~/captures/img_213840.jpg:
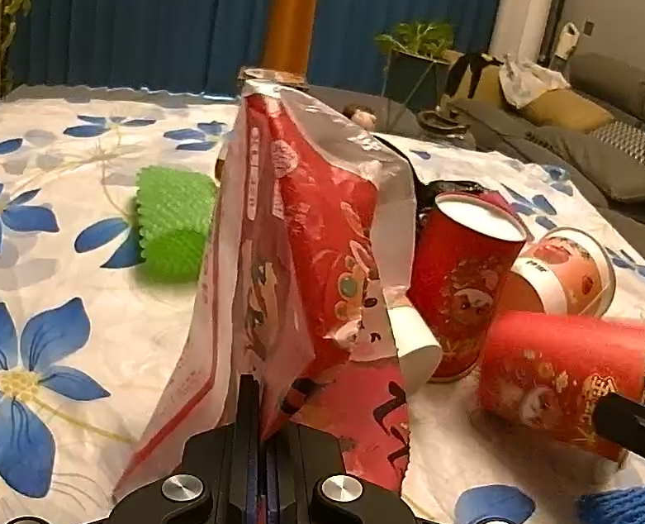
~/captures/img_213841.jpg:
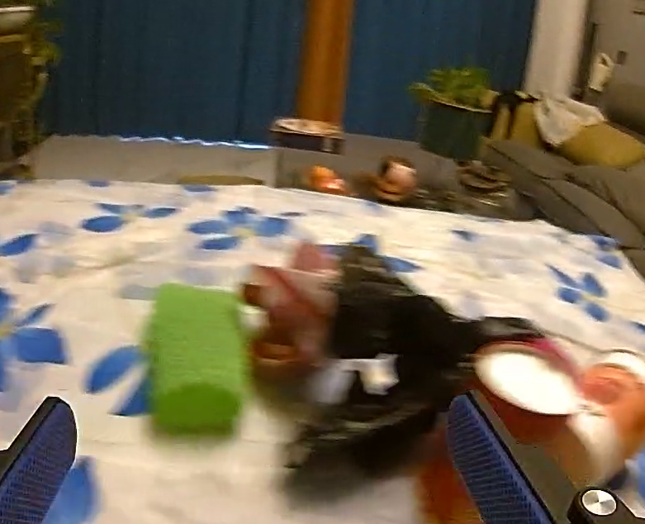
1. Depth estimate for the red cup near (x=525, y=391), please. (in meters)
As far as I can tell, the red cup near (x=525, y=391) is 0.195 metres from the camera.
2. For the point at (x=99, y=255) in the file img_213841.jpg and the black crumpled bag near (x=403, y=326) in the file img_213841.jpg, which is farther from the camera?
In terms of distance to the camera, between the point at (x=99, y=255) in the file img_213841.jpg and the black crumpled bag near (x=403, y=326) in the file img_213841.jpg the larger belongs to the point at (x=99, y=255) in the file img_213841.jpg.
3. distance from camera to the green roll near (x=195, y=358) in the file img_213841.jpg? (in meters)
The green roll near (x=195, y=358) in the file img_213841.jpg has a depth from the camera of 0.258 metres.
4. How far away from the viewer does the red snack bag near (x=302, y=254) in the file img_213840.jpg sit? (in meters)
The camera sees the red snack bag near (x=302, y=254) in the file img_213840.jpg at a depth of 0.096 metres.
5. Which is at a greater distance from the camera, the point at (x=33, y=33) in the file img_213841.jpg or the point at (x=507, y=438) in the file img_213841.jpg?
Between the point at (x=33, y=33) in the file img_213841.jpg and the point at (x=507, y=438) in the file img_213841.jpg, the one lying at greater depth is the point at (x=33, y=33) in the file img_213841.jpg.
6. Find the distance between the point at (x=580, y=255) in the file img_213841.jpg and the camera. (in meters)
Seen from the camera, the point at (x=580, y=255) in the file img_213841.jpg lies at a depth of 0.549 metres.
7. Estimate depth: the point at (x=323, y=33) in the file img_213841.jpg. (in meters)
The camera sees the point at (x=323, y=33) in the file img_213841.jpg at a depth of 2.835 metres.
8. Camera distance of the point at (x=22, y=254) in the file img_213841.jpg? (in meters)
Measured from the camera, the point at (x=22, y=254) in the file img_213841.jpg is 0.376 metres away.
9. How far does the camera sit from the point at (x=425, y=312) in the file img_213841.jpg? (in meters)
Relative to the camera, the point at (x=425, y=312) in the file img_213841.jpg sits at a depth of 0.249 metres.
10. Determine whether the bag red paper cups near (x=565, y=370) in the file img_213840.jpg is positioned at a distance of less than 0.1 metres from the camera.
No
